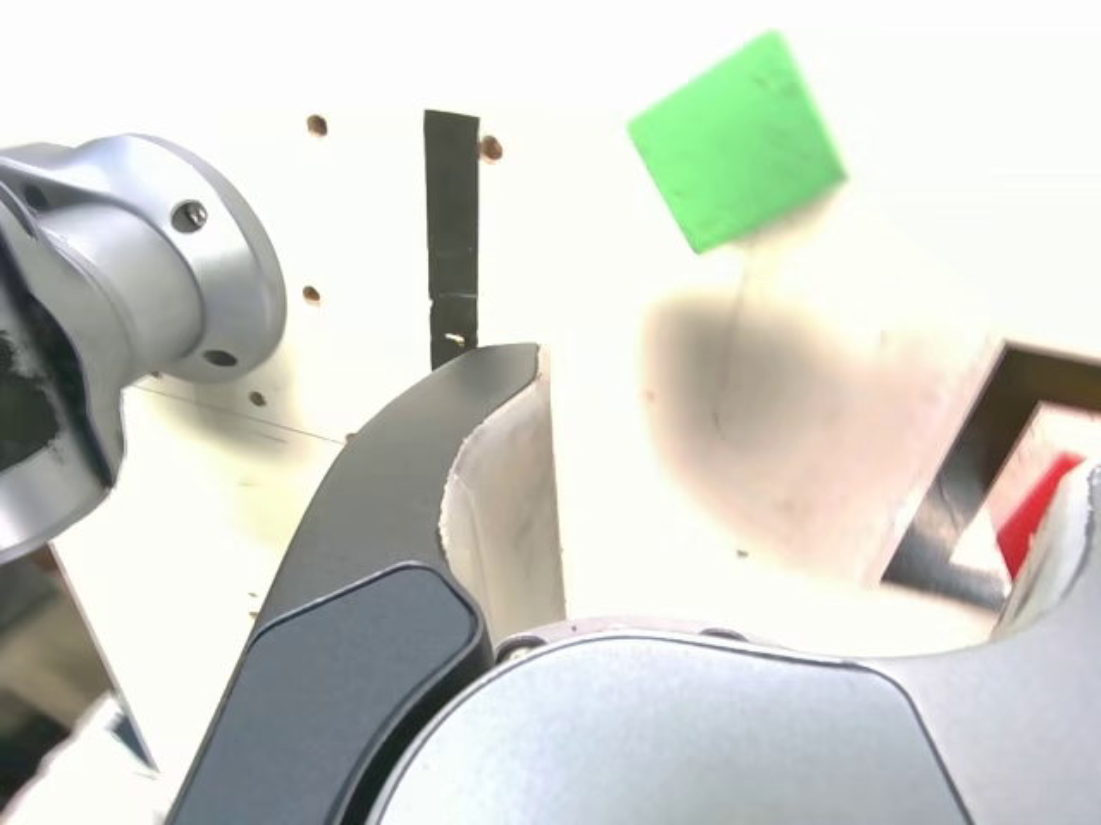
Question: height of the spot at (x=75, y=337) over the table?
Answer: 7.8cm.

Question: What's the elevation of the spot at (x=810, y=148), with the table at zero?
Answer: 3.9cm.

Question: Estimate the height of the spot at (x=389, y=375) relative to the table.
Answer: 0.0cm.

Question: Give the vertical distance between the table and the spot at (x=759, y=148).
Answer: 4.0cm.

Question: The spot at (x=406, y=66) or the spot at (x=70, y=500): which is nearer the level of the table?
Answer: The spot at (x=406, y=66).

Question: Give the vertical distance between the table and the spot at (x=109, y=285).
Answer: 5.5cm.

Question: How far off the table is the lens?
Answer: 21.4cm.

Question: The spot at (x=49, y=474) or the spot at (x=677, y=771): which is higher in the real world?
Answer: The spot at (x=677, y=771).

